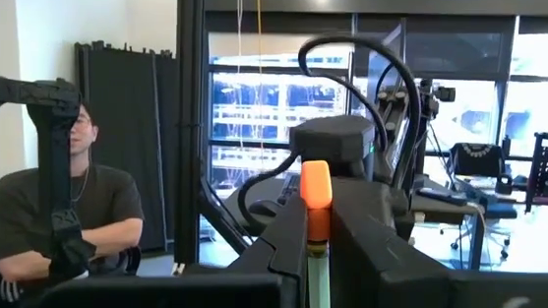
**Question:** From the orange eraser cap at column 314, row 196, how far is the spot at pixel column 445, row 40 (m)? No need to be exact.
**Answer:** 3.9 meters.

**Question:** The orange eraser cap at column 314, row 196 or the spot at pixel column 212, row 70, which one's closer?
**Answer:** The orange eraser cap at column 314, row 196.

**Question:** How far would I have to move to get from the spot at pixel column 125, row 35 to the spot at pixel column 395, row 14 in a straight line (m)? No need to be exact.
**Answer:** 2.7 meters.

